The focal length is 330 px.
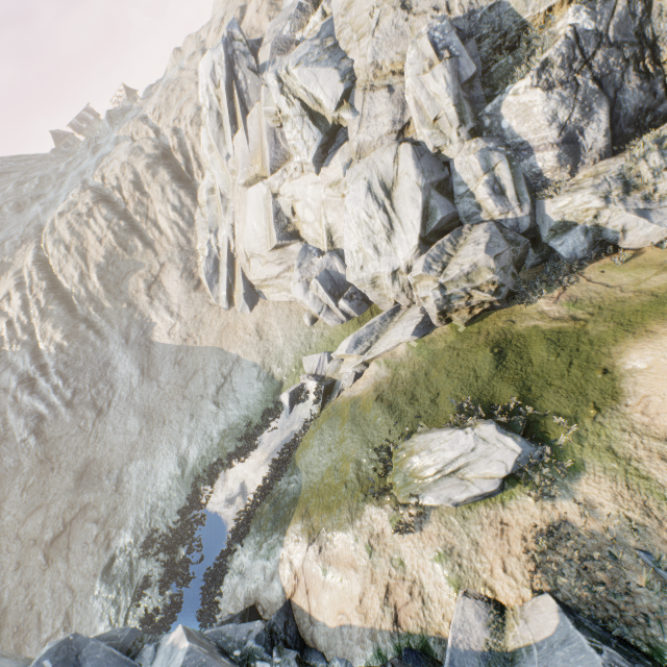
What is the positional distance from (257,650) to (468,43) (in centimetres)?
1976

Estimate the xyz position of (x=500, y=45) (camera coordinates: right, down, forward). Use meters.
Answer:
(5.88, -10.13, 11.73)

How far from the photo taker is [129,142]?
39.6m

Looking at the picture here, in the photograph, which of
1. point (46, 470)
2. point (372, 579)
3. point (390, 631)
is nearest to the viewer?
point (390, 631)

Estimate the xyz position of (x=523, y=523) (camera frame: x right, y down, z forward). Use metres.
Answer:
(4.18, 4.18, 7.34)

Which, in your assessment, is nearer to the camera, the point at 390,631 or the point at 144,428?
the point at 390,631

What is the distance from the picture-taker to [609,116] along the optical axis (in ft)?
34.2

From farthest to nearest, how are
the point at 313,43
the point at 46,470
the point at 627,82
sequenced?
the point at 46,470 → the point at 313,43 → the point at 627,82

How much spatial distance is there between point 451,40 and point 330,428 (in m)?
14.6

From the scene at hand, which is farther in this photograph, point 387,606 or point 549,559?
point 387,606

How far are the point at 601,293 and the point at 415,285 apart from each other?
577cm

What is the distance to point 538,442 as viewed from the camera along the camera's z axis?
8219 millimetres

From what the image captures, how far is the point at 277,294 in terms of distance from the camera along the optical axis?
21.5m

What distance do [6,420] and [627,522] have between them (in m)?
36.3

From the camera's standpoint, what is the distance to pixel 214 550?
49.2ft

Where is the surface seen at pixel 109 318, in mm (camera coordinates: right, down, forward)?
(-18968, -1282, 28297)

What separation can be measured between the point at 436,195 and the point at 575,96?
4.91 m

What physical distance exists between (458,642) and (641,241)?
448 inches

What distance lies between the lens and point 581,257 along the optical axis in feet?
35.0

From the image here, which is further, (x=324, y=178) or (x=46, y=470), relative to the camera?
(x=46, y=470)

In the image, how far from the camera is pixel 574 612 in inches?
223

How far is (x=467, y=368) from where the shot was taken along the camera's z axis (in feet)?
36.0

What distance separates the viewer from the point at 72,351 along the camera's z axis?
27359mm
